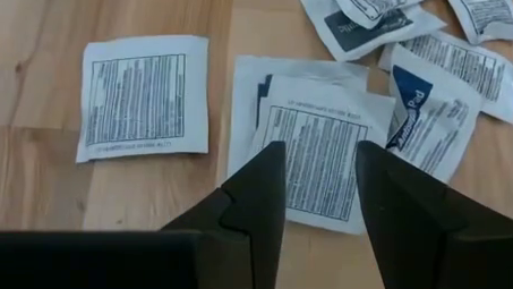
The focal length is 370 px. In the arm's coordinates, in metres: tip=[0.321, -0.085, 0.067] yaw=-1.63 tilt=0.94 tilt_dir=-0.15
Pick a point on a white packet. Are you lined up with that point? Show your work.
White packet: pixel (315, 150)
Where the gripper would land, going straight down: (312, 183)
Gap right in the picture: about 0.001 m
Gap up in the picture: about 0.010 m
Picture right, in the arm's axes = (cos(yaw), sin(yaw)) = (cos(-1.63), sin(-1.63)) = (-0.059, -0.998)
Picture up, in the arm's axes = (-sin(yaw), cos(yaw)) = (0.998, -0.059)
Move = gap right * picture right + gap up * picture up = 0.001 * (-0.059, -0.998) + 0.010 * (0.998, -0.059) = (0.010, -0.002) m
New position = tip + move = (0.321, -0.085) + (0.010, -0.002) = (0.331, -0.087) m
Length of the move = sqrt(0.010^2 + (-0.002)^2) = 0.010 m
Lined up (within 0.02 m)? 0.010 < 0.02, so yes
